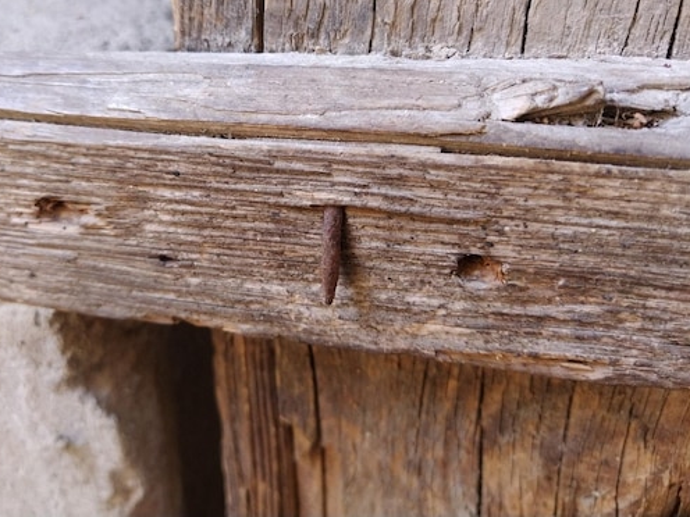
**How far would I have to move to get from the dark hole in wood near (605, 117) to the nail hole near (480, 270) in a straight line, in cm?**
6.3 cm.

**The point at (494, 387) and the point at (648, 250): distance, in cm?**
11.6 cm.

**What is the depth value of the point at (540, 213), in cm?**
34.1 cm.

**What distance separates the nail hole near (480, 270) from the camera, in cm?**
36.1 cm.

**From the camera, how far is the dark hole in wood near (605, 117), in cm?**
34.0 cm.

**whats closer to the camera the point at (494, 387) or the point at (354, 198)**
The point at (354, 198).

